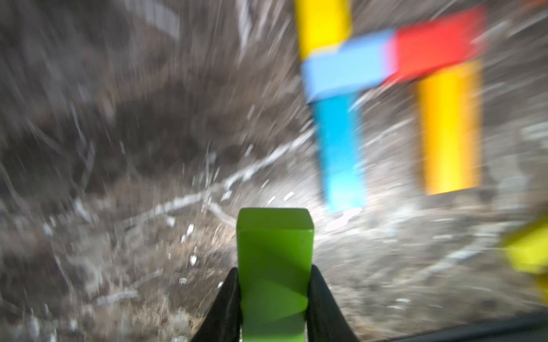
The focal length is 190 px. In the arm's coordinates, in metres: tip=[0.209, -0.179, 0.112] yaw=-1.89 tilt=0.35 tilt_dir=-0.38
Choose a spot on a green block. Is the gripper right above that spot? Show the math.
Green block: at (274, 242)
Going straight down, the gripper lands at: (269, 274)
Offset right in the image ≈ 0.002 m
Offset up in the image ≈ 0.026 m
Image right, in the arm's axes = (cos(yaw), sin(yaw)) = (cos(-1.89), sin(-1.89)) = (-0.314, -0.949)
Image up, in the arm's axes = (-sin(yaw), cos(yaw)) = (0.949, -0.314)
Move = offset right × image right + offset up × image up = 0.002 × (-0.314, -0.949) + 0.026 × (0.949, -0.314) = (0.024, -0.010) m
Goal = tip + move = (0.209, -0.179) + (0.024, -0.010) = (0.233, -0.189) m
Distance to move = √(0.024² + (-0.010)²) = 0.026 m
Lined up (within 0.02 m)? 0.026 ≥ 0.02, so no
